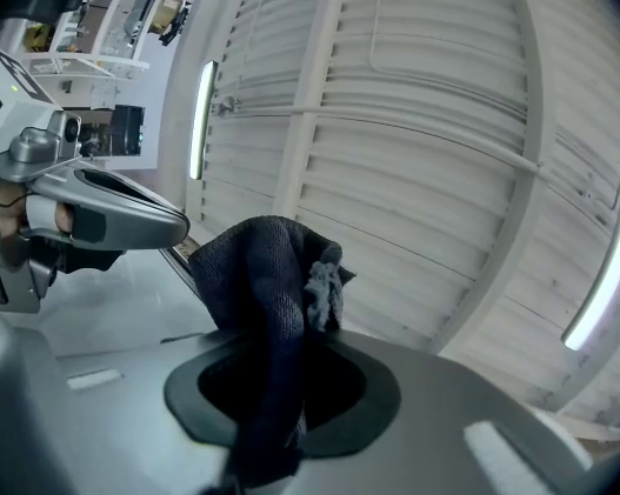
> Give the pixel coordinates of the cloth.
265,293
> What depth does the camera see the surface at 241,154 at (m)?
1.47m.
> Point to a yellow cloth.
No yellow cloth in view, so I can't say.
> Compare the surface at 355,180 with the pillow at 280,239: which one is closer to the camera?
There isn't a pillow in this view.
> Which is further into the scene, the surface at 378,243 or the surface at 145,119?
The surface at 145,119 is farther.
